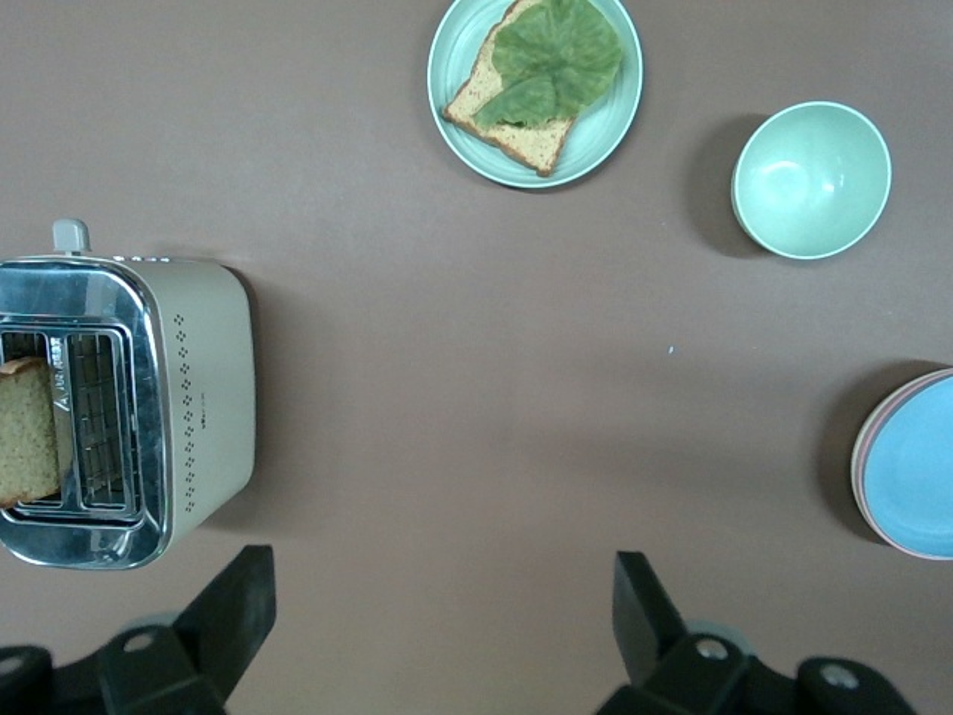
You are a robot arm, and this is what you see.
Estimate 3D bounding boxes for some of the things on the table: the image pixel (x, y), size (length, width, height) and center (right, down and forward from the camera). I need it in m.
1. mint green bowl: [815, 178]; [0.132, 0.128, 0.044]; [0.306, -0.162, 0.533] m

